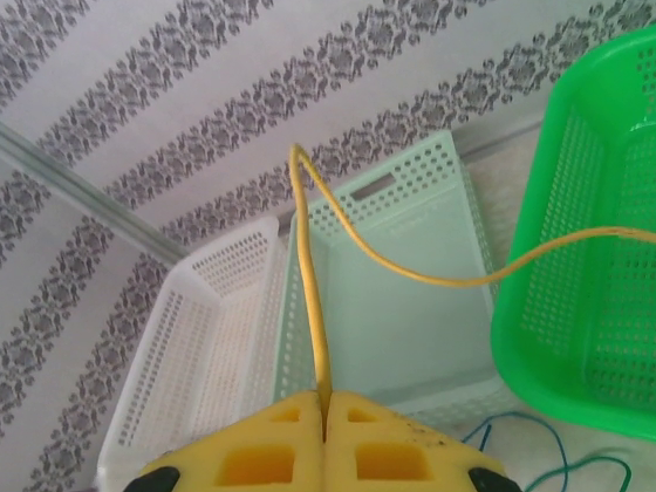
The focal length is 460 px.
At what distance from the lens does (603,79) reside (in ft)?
1.500

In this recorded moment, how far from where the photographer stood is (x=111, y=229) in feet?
2.984

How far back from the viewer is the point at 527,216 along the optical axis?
395 millimetres

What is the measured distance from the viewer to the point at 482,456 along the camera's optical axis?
0.067 m

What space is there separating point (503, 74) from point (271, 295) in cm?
39.9

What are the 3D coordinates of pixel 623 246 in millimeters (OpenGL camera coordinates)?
(274, -1, -426)

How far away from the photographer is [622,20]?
1.617ft

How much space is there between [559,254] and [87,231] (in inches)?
31.95

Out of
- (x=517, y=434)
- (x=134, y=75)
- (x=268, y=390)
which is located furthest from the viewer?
(x=134, y=75)

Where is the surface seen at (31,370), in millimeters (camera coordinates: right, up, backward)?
(-481, -202, -735)

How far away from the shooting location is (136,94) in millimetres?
681

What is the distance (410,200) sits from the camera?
0.630 metres

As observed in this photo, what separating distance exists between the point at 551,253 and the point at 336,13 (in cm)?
36.3

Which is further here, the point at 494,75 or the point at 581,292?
the point at 494,75

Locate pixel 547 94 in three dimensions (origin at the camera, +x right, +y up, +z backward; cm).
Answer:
(27.5, 19.0, -57.5)

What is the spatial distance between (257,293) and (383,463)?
69.8 centimetres

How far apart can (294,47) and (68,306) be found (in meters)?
0.596

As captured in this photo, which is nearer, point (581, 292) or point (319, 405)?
point (319, 405)

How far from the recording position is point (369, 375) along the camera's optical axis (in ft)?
1.740

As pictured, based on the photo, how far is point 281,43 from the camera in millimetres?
580

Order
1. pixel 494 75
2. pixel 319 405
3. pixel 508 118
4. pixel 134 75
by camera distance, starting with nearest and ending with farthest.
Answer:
pixel 319 405 < pixel 494 75 < pixel 508 118 < pixel 134 75

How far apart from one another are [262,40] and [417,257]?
0.338 m

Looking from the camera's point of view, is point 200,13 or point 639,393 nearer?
point 639,393
